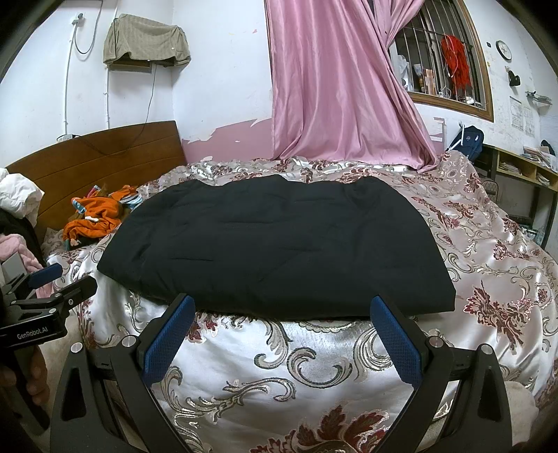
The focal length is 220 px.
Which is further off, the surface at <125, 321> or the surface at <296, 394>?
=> The surface at <125, 321> is deeper.
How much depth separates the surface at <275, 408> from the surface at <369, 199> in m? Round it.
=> It's 0.14 m deeper.
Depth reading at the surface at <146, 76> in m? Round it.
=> Around 1.09 m.
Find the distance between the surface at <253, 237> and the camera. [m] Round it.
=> It's roughly 0.25 m from the lens.
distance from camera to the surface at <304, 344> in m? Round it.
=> Estimated at 0.22 m.
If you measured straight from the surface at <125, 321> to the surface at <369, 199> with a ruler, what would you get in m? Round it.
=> ~0.44 m
